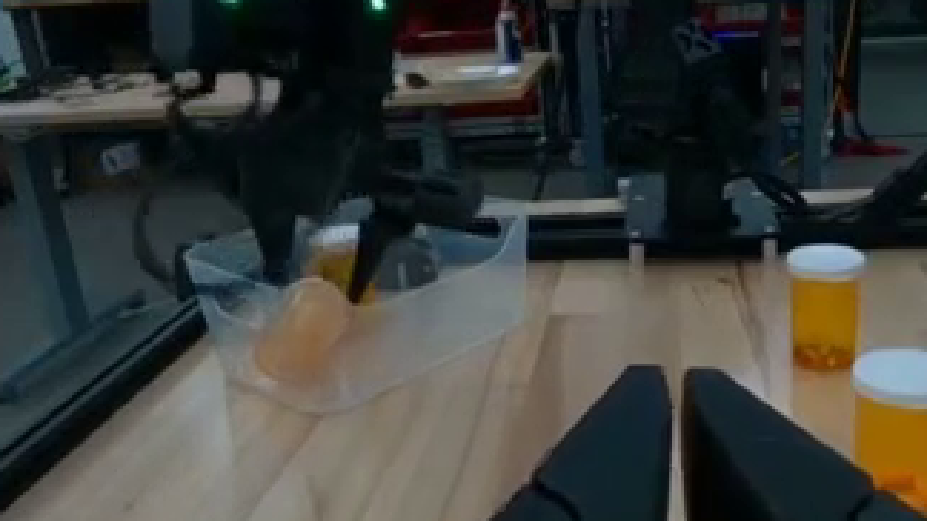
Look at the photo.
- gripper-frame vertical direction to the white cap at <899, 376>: down
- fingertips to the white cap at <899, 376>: 31.9 centimetres
